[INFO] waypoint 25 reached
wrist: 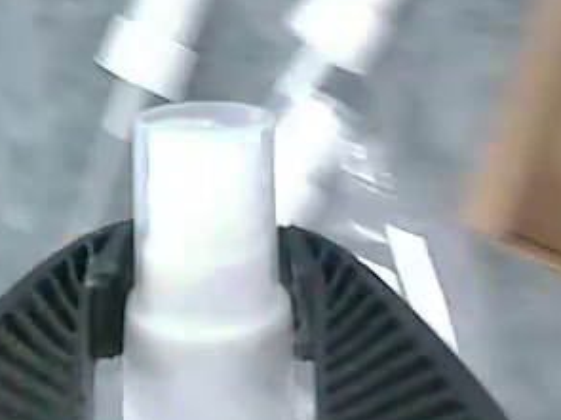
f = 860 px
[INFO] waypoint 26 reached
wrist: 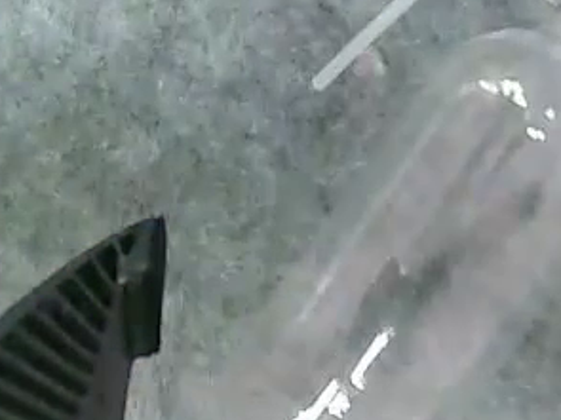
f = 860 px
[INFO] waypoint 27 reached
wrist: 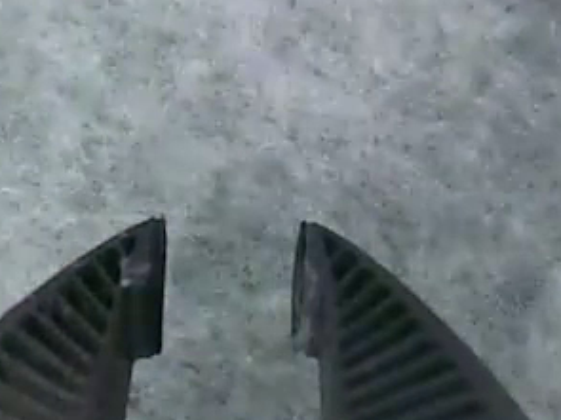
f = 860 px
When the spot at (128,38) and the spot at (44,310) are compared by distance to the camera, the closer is the spot at (44,310).
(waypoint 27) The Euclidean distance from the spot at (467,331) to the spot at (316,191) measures 3.5 cm.
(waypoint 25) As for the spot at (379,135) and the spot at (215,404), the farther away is the spot at (379,135).
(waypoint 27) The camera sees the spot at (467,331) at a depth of 15.1 cm.
